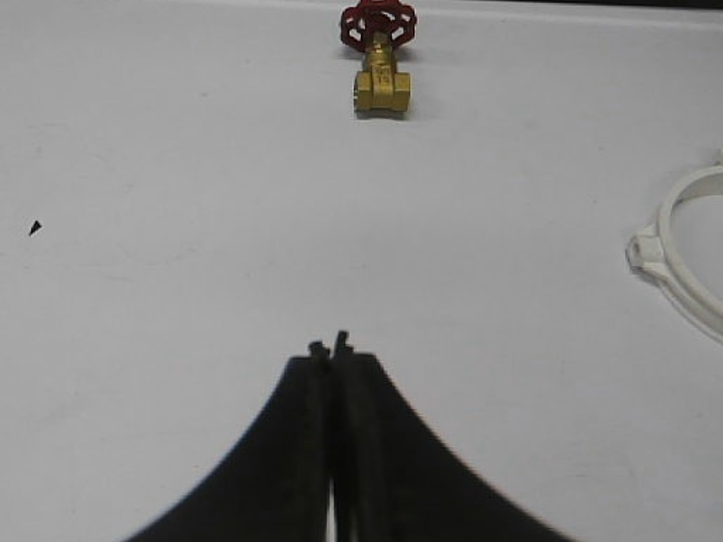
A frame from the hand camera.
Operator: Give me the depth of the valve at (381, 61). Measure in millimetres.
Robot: Its depth is about 443 millimeters.
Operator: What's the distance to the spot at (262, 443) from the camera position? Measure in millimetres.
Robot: Looks like 92 millimeters.
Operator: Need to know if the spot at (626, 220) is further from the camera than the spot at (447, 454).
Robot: yes
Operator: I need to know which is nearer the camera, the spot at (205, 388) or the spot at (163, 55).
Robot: The spot at (205, 388) is closer.
